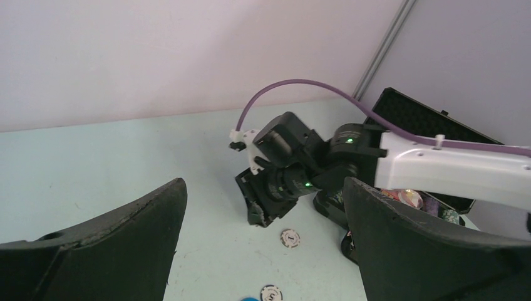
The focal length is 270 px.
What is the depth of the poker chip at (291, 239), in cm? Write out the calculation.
True span ~ 4.1 cm
Endpoints: (283, 231), (297, 245)
Apparent span = sqrt((297 - 283)**2 + (245 - 231)**2) = 20 px
Distance from the camera = focal length * true span / apparent span = 270 * 4.1 / 20 = 55.4 cm
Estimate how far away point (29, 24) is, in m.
0.475
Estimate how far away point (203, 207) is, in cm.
56.7
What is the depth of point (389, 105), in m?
0.738
